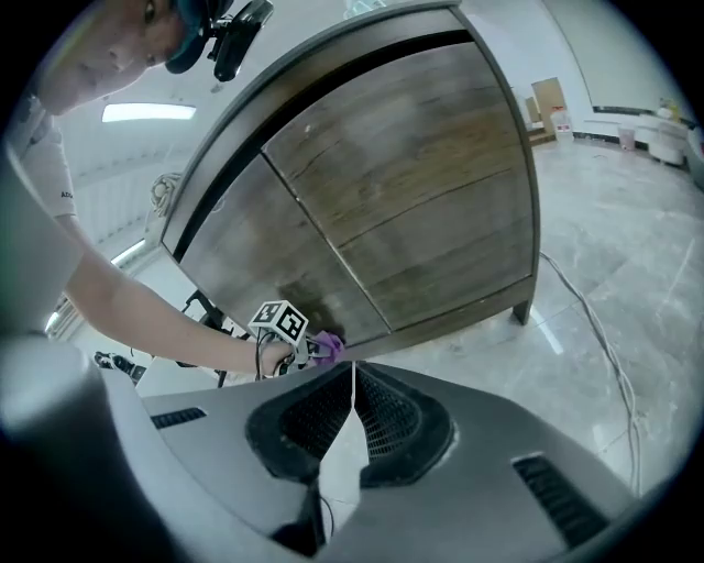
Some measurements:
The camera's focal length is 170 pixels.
[request] Point to a cabinet, then give the depth in inches.
[reply] [406, 186], 8 in
[request] Do you have the cloth in sight? (yes/no)
[reply] Yes
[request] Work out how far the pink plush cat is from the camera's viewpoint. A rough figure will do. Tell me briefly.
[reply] This photo doesn't show any pink plush cat.
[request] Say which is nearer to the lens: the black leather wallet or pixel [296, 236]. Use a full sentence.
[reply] I don't see any black leather wallet in this image.
